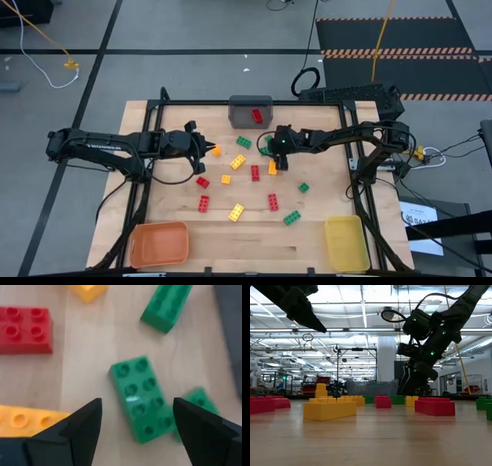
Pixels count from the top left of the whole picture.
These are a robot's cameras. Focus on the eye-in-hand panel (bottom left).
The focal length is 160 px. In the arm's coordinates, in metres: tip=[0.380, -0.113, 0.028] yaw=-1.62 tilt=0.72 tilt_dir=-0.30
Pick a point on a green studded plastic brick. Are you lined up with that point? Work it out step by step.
Green studded plastic brick: pixel (141, 398)
Where the gripper would land if it went straight down: (132, 406)
Gap right in the picture ≈ 0.008 m
Gap up in the picture ≈ 0.006 m
Picture right, in the arm's axes = (cos(yaw), sin(yaw)) = (cos(-1.62), sin(-1.62)) = (-0.049, -0.999)
Picture up, in the arm's axes = (-sin(yaw), cos(yaw)) = (0.999, -0.049)
Move = gap right · picture right + gap up · picture up = 0.008 · (-0.049, -0.999) + 0.006 · (0.999, -0.049) = (0.006, -0.008) m
New position = tip + move = (0.380, -0.113) + (0.006, -0.008) = (0.386, -0.121) m
Distance to move = √(0.006² + (-0.008)²) = 0.010 m
Lined up (within 0.02 m)? 0.010 < 0.02, so yes
